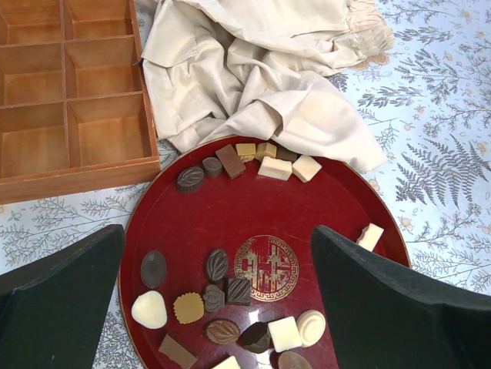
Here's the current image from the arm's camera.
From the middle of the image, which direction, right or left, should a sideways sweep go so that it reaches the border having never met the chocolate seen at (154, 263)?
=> Right
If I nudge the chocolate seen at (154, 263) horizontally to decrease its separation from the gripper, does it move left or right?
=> Right
